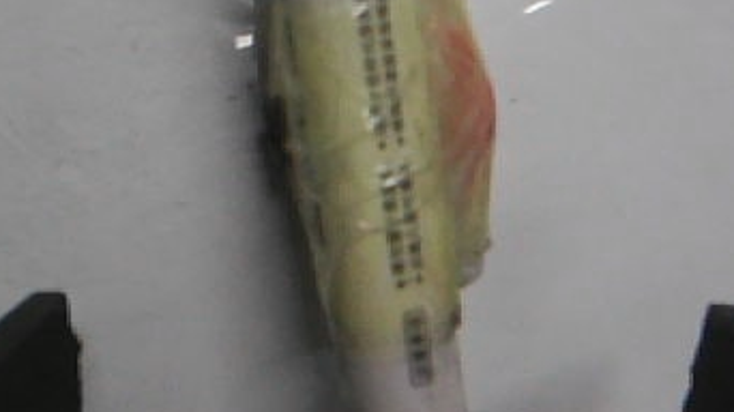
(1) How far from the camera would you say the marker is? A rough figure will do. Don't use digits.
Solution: Twelve centimetres
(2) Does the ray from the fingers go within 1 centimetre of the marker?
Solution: No
